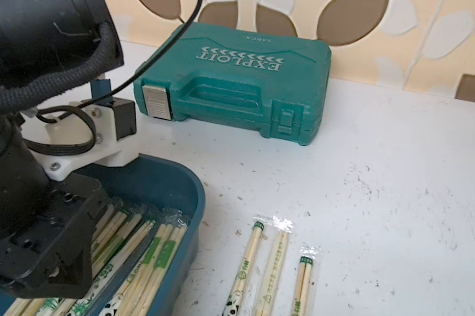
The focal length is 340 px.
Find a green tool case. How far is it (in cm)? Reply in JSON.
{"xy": [237, 79], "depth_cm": 44.9}
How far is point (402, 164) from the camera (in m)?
0.429
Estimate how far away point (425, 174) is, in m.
0.419
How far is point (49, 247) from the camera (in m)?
0.188
